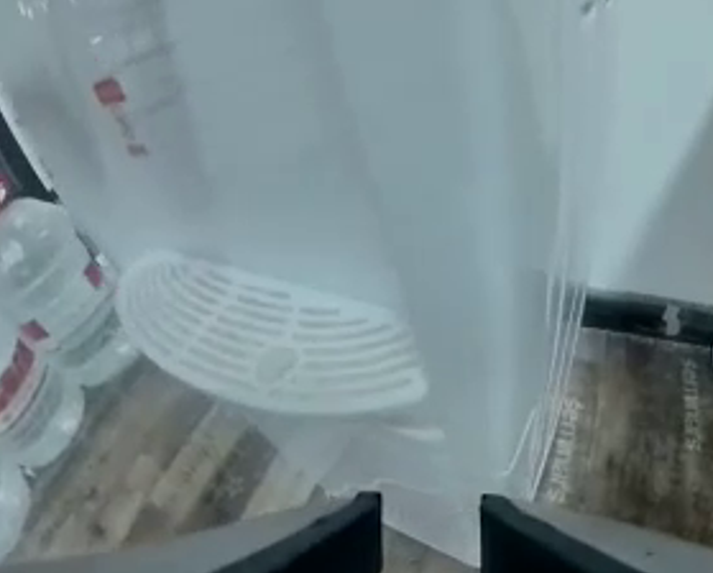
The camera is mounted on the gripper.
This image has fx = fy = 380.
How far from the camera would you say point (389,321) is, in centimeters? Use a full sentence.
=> Seen from the camera, point (389,321) lies at a depth of 15.6 cm.
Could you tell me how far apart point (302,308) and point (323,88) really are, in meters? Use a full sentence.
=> The distance separating point (302,308) and point (323,88) is roughly 0.102 m.
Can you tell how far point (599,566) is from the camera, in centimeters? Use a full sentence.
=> Along the camera's viewing axis, point (599,566) is 5.6 cm out.
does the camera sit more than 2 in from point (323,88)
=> Yep
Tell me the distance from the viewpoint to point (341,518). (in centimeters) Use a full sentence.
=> From where the picture was taken, point (341,518) is about 8.5 cm away.
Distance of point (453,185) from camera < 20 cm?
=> Yep
